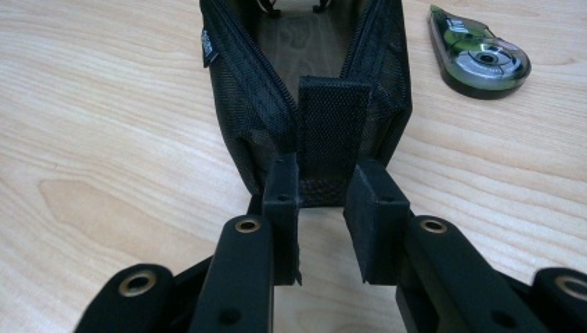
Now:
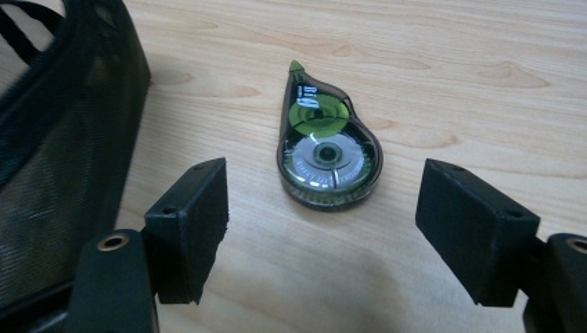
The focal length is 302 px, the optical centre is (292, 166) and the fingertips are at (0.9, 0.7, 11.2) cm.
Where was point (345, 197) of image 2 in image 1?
[508, 83]
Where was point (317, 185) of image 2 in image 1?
[489, 73]
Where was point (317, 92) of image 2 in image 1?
[463, 23]
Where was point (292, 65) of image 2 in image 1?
[432, 8]
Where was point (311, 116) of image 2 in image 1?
[464, 38]
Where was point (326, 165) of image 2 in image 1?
[489, 64]
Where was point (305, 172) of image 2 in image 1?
[478, 66]
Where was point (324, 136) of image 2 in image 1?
[479, 50]
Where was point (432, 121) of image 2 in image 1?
[550, 49]
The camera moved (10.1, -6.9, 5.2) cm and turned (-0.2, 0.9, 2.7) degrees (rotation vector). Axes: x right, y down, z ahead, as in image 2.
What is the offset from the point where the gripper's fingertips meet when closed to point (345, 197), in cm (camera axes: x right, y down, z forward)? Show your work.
Match in image 1: (508, 83)
Lens distortion: small
Corrected for the turn = (508, 83) rotated by (0.2, -0.9, -2.7) degrees = (497, 73)
Shift in x = 497 - 345 = 152 px
Pixels from centre = 497 - 292 = 205 px
Depth = (focal length · move right - pixels from centre · move ahead) / shift = (302 · 10.1 - 205 · 5.2) / 152 = (3050.2 - 1066) / 152 = 1984.2 / 152 = 13.1 cm
Right of the camera = (x - centre x) · depth / focal length = (345 - 292) · 13.1 / 302 = 2.3 cm
Down from the camera = (y - centre y) · depth / focal length = (197 - 166) · 13.1 / 302 = 1.3 cm
From the fingertips = (right, down, depth) - fingertips = (2.3, 1.3, 13.1) - (0.9, 0.7, 11.2) = (1.4, 0.6, 1.9) cm
Between the fingers? maybe
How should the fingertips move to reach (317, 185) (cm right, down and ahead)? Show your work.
Match in image 1: (489, 73)
Lens distortion: small
Corrected for the turn = (489, 73) rotated by (0.2, -0.9, -2.7) degrees = (478, 64)
Shift in x = 478 - 317 = 161 px
Pixels from centre = 478 - 292 = 186 px
Depth = (focal length · move right - pixels from centre · move ahead) / shift = (302 · 10.1 - 186 · 5.2) / 161 = (3050.2 - 967.2) / 161 = 2083 / 161 = 12.9 cm
Right of the camera = (x - centre x) · depth / focal length = (317 - 292) · 12.9 / 302 = 1.1 cm
Down from the camera = (y - centre y) · depth / focal length = (185 - 166) · 12.9 / 302 = 0.8 cm
From the fingertips = (right, down, depth) - fingertips = (1.1, 0.8, 12.9) - (0.9, 0.7, 11.2) = (0.2, 0.1, 1.7) cm
Between the fingers? no
